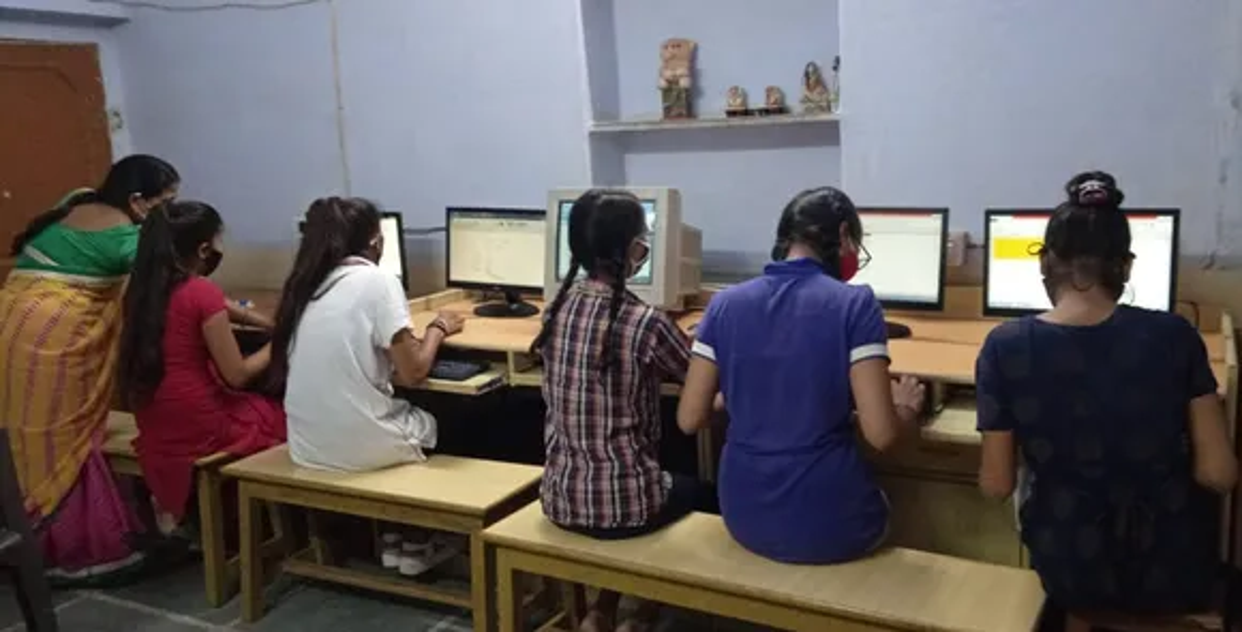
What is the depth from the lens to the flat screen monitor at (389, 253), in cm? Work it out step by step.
Edges: (297, 230), (404, 230)
True size parallel to the image plane ~ 37.7 cm
Apparent size = 404 - 297 = 107 px
Focal length ~ 1110 px
Distance = focal length * true size / apparent size = 1110 * 37.7 / 107 = 391.1 cm
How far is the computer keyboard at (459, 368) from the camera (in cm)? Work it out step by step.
Edges: (432, 365), (489, 369)
True size parallel to the image plane ~ 15.7 cm
Apparent size = sqrt((489 - 432)**2 + (369 - 365)**2) = 57 px
Distance = focal length * true size / apparent size = 1110 * 15.7 / 57 = 305.7 cm
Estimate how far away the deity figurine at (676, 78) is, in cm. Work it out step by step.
Edges: (679, 37), (675, 119)
True size parallel to the image plane ~ 27.3 cm
Apparent size = sqrt((679 - 675)**2 + (119 - 37)**2) = 82 px
Distance = focal length * true size / apparent size = 1110 * 27.3 / 82 = 369.5 cm
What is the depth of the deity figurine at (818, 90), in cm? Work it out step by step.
Edges: (814, 62), (814, 114)
True size parallel to the image plane ~ 16.3 cm
Apparent size = 114 - 62 = 52 px
Distance = focal length * true size / apparent size = 1110 * 16.3 / 52 = 347.9 cm
